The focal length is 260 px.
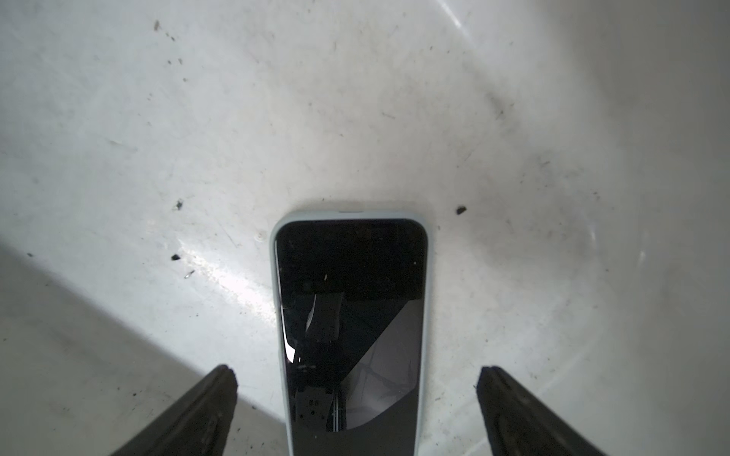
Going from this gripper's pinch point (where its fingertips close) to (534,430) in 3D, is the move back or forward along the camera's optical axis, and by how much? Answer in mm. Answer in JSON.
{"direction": "back", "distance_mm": 28}

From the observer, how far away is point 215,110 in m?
0.11

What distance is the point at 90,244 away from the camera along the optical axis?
0.394 feet

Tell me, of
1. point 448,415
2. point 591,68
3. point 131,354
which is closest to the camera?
point 591,68

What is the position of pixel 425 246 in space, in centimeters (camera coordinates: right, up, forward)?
(3.2, -0.7, 11.8)

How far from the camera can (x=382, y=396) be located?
14.0 centimetres

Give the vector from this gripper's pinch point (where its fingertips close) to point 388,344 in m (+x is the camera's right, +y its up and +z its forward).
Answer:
(0.015, -0.005, 0.037)

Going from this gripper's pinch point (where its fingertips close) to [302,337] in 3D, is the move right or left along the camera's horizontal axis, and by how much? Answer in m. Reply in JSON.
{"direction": "left", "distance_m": 0.029}

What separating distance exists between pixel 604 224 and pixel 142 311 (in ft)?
0.77

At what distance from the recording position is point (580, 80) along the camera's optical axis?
0.10 metres

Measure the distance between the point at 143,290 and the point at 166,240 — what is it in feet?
0.10

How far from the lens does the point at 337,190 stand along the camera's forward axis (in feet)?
0.39

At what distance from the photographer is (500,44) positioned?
0.10 metres

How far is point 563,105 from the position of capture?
108 mm

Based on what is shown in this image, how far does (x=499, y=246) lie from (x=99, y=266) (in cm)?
19.6

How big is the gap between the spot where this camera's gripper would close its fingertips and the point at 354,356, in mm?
41

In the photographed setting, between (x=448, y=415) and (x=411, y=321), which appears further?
(x=448, y=415)

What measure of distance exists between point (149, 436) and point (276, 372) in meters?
0.09

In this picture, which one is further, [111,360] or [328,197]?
[111,360]

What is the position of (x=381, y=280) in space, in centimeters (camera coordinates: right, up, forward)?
(1.2, -2.3, 12.3)

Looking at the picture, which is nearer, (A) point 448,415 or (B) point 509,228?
(B) point 509,228

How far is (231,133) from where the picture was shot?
10.8 cm

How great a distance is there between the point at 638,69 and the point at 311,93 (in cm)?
12.7

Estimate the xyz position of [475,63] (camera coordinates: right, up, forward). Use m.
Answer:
(0.048, 0.063, 0.104)

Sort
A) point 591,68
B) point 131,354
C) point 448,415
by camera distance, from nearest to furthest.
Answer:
point 591,68
point 131,354
point 448,415

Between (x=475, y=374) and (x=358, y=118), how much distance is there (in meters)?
0.15

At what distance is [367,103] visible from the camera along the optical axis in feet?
0.35
